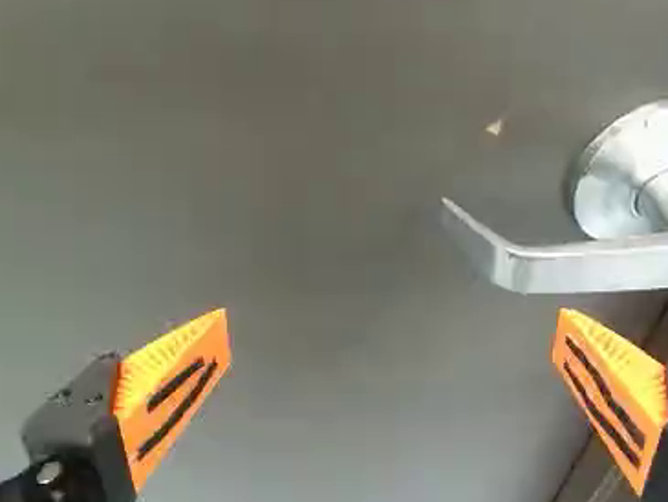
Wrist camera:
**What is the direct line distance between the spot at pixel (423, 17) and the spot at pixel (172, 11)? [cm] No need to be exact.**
Around 10 cm.

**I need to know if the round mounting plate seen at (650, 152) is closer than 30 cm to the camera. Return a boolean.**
true

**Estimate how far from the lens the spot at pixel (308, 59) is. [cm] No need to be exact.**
19 cm.

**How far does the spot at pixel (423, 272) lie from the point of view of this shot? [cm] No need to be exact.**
I'd say 27 cm.

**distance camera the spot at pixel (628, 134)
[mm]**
The camera is 200 mm from the spot at pixel (628, 134).

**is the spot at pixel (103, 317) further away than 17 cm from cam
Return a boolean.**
true

